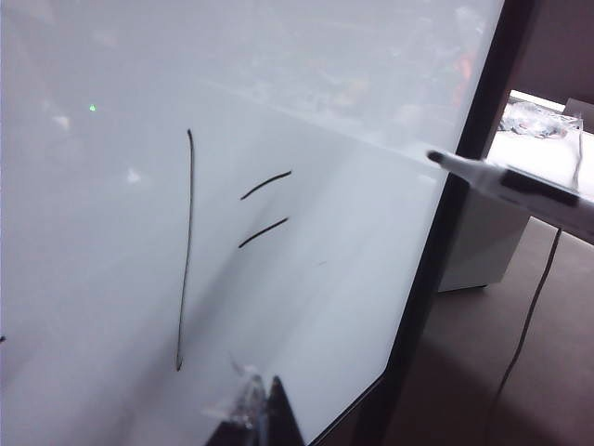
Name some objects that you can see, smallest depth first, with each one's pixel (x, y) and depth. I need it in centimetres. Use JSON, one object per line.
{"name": "whiteboard", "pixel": [189, 188], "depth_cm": 17.0}
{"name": "clear plastic bag", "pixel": [522, 118], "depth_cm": 114.2}

